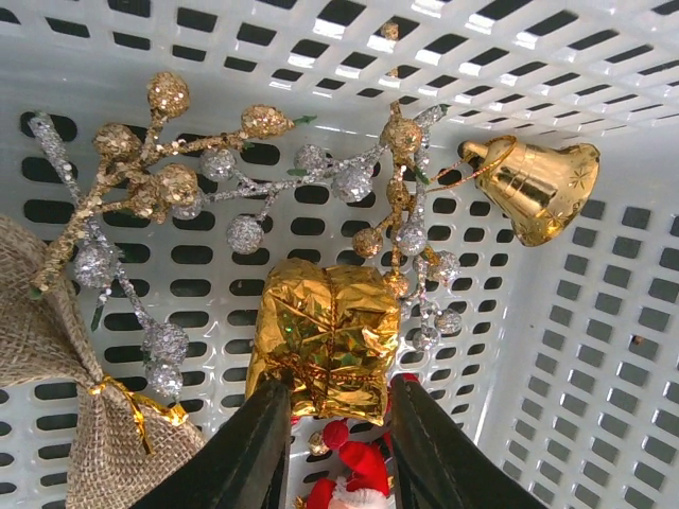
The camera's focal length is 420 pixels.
### After mirroring the image left-to-right, would the glitter sprigs seen at (168,97) sit to the right or left of the gold parcel seen at (327,330)?
right

### A card covers exactly one half of the image, left or right. Which half must it be if the part of the white basket seen at (594,339) is showing?
left

### When pixel columns are numbered from the left, which object has the smaller column index, the gold parcel seen at (327,330) or the glitter sprigs seen at (168,97)?
the glitter sprigs

### Which side of the photo, bottom or top, should a crop start from so that the gold parcel seen at (327,330) disappears before the glitter sprigs seen at (168,97)?
bottom

